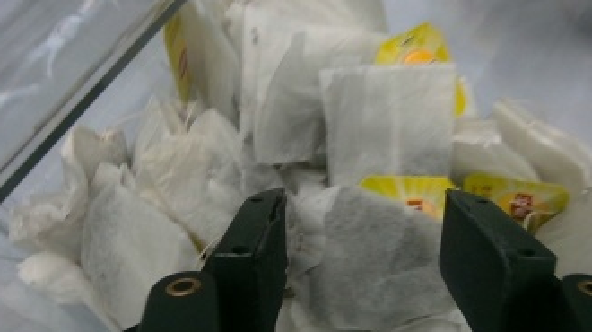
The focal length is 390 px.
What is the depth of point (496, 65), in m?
0.203
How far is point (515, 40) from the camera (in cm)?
20.7
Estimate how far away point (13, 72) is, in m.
0.209
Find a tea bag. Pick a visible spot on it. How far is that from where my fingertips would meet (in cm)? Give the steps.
Where the fingertips would meet: at (359, 223), depth ≈ 11.4 cm
Tea bag: at (388, 103), depth ≈ 11.1 cm
Forward = object depth − fingertip depth = 11.1 − 11.4 = -0.3 cm
Right of the fingertips ≈ 0.8 cm
Down from the fingertips ≈ -3.4 cm
Total distance = √(forward² + right² + down²) = √((-0.3)² + 0.8² + (-3.4)²) = 3.5 cm
